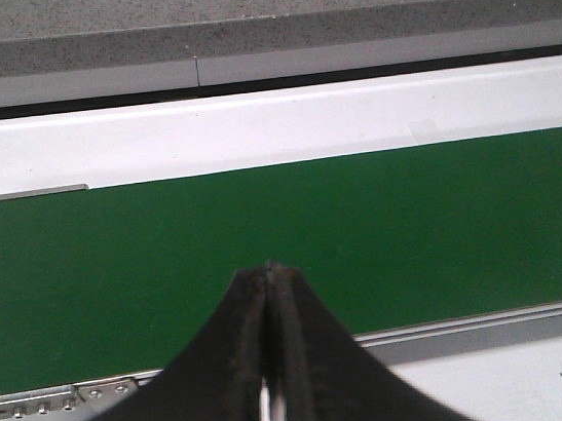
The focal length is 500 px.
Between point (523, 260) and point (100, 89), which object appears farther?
point (100, 89)

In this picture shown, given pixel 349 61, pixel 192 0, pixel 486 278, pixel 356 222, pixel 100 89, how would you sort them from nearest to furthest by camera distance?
1. pixel 486 278
2. pixel 356 222
3. pixel 192 0
4. pixel 100 89
5. pixel 349 61

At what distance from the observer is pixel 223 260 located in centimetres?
36.2

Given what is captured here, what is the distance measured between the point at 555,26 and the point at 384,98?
211 mm

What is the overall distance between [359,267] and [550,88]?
37.4 centimetres

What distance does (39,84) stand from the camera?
508 millimetres

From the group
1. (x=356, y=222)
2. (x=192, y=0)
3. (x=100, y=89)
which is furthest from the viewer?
(x=100, y=89)

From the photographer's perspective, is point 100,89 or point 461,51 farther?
point 461,51

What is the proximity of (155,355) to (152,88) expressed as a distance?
0.32m

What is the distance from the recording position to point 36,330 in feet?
1.08

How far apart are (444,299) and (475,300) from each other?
20 mm

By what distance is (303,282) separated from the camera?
0.10m

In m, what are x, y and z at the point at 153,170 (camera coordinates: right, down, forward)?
(-0.125, -0.039, 0.492)

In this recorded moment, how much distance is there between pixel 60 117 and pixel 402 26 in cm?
37.2

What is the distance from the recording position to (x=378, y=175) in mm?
411

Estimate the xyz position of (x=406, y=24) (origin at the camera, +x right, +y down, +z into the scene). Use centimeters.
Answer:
(13.0, -19.3, 52.5)

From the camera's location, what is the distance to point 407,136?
0.53m

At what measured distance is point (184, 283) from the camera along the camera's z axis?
0.35 m

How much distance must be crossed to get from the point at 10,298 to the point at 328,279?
0.21 meters

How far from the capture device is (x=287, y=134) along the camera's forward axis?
20.80 inches

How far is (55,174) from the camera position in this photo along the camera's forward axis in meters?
0.48

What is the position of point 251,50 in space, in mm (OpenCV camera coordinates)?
(-31, -164, 514)

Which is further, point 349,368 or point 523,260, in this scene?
point 523,260
